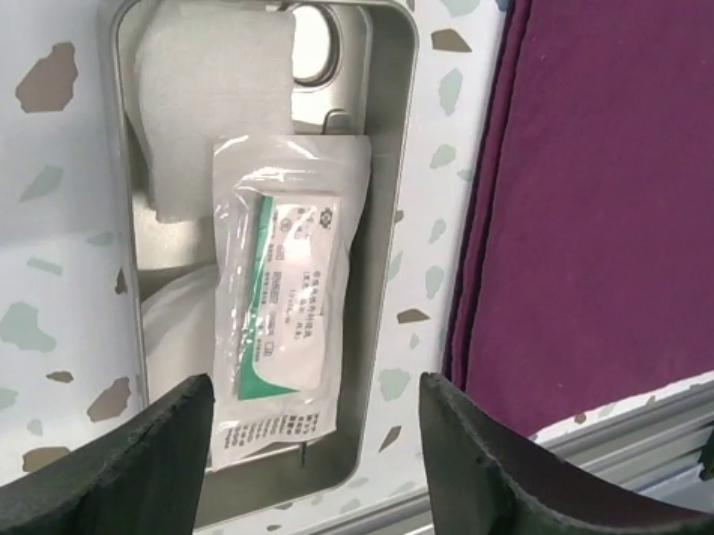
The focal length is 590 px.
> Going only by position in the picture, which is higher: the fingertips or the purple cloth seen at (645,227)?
the purple cloth seen at (645,227)
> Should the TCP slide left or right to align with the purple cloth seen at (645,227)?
right
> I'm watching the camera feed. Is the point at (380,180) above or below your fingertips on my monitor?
above
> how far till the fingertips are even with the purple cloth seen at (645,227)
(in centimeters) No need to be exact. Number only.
14
